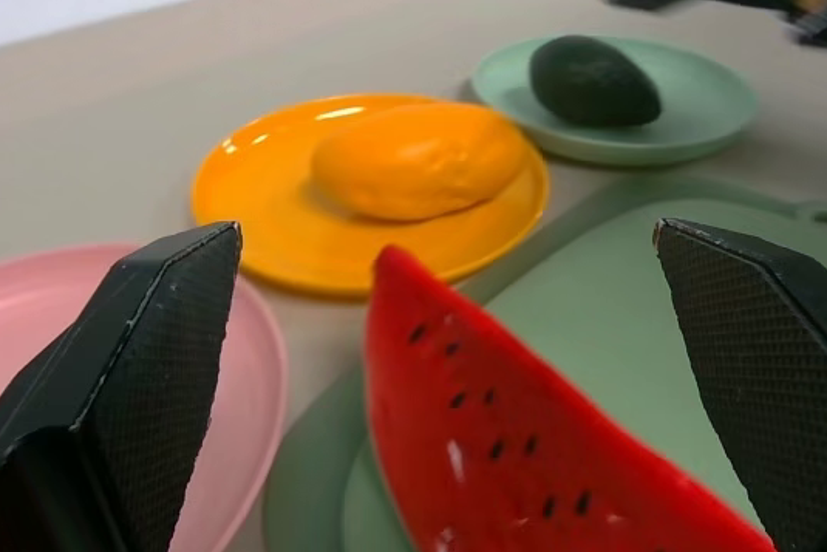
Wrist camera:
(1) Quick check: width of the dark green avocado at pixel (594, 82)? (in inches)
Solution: around 3in
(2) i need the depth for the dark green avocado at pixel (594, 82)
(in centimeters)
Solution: around 38cm
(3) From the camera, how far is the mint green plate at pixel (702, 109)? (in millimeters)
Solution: around 423mm
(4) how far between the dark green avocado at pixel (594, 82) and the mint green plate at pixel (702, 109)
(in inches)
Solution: around 4in
